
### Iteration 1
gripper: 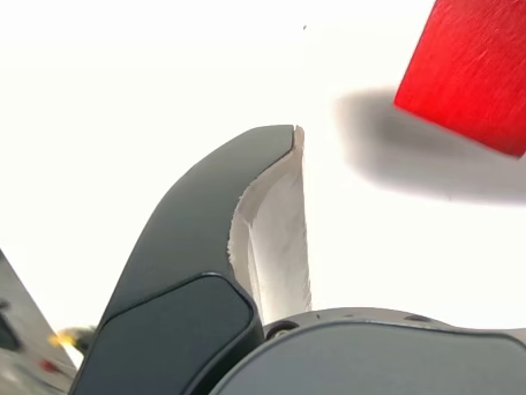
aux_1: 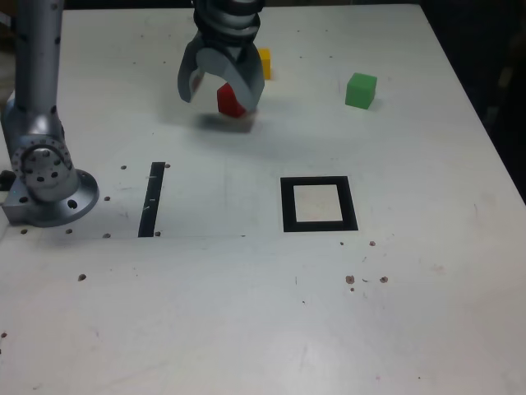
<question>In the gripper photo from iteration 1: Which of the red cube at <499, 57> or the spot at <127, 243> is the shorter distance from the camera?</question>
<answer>The red cube at <499, 57></answer>

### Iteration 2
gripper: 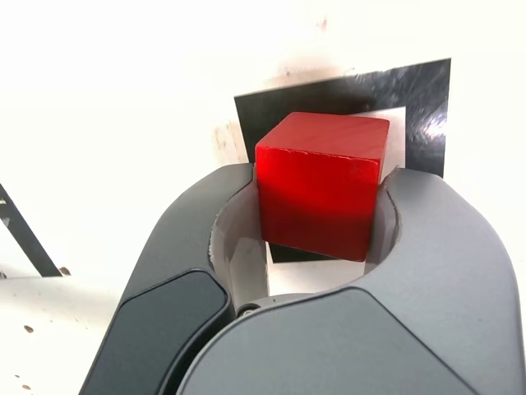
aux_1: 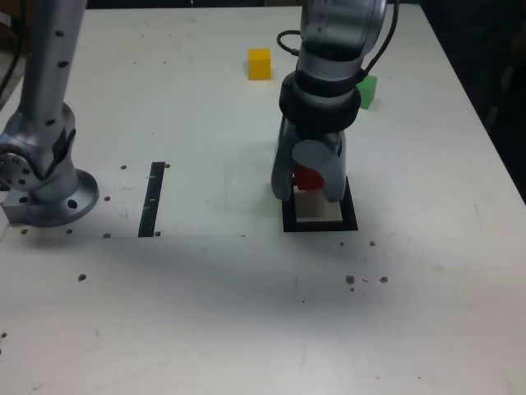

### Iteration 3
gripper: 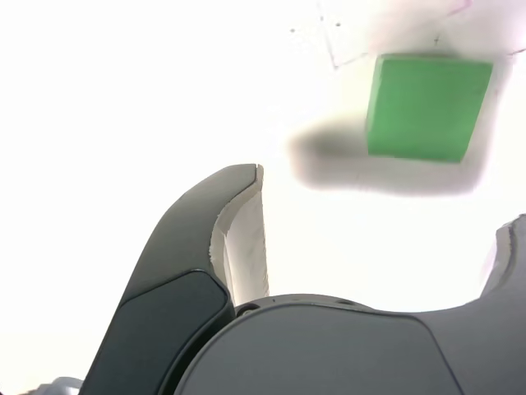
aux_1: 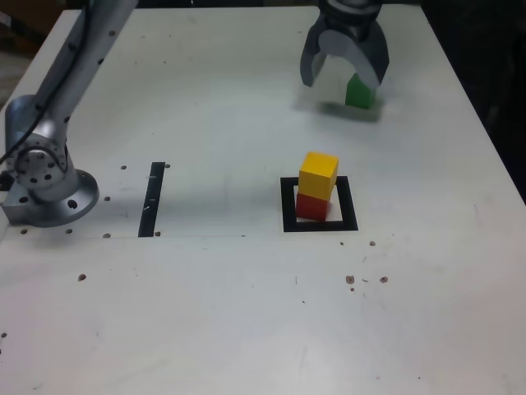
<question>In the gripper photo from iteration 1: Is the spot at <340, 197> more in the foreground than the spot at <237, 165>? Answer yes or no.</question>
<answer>No</answer>
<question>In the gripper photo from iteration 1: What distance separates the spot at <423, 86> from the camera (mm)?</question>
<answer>~131 millimeters</answer>
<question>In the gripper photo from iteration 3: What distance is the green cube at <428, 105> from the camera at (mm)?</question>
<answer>~131 millimeters</answer>
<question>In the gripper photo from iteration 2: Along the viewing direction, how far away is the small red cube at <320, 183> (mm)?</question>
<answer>~104 millimeters</answer>
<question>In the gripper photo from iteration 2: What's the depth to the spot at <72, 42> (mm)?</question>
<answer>~158 millimeters</answer>
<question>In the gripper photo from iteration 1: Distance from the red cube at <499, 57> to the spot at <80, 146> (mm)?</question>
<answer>~238 millimeters</answer>
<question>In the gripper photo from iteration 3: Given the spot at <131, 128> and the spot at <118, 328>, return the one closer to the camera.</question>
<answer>The spot at <118, 328></answer>
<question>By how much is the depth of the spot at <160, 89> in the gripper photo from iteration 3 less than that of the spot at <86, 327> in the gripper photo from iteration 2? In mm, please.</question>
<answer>80 millimeters</answer>
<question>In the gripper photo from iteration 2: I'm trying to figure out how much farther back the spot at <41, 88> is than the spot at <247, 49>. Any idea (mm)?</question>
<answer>~26 millimeters</answer>
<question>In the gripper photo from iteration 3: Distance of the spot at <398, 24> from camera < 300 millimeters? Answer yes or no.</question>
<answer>Yes</answer>
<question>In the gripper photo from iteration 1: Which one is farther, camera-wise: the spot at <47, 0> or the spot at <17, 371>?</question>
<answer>The spot at <17, 371></answer>
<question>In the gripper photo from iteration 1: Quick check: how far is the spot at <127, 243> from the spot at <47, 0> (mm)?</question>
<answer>~153 millimeters</answer>
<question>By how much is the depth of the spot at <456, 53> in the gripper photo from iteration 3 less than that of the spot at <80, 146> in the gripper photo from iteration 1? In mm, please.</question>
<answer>126 millimeters</answer>
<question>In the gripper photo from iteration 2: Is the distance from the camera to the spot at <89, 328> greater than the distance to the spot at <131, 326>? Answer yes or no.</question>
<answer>Yes</answer>
